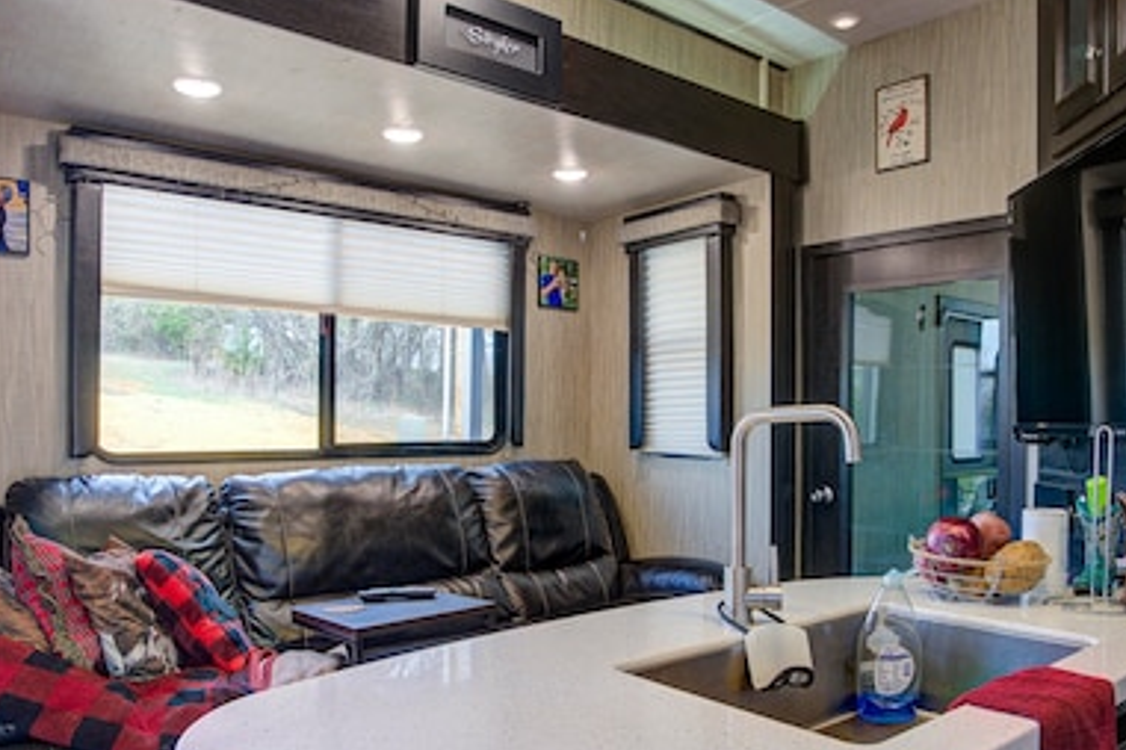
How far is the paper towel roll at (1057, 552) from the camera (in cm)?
200.2
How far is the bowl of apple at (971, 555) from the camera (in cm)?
184.5
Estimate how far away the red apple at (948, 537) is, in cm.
185.7
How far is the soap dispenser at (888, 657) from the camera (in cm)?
162.6
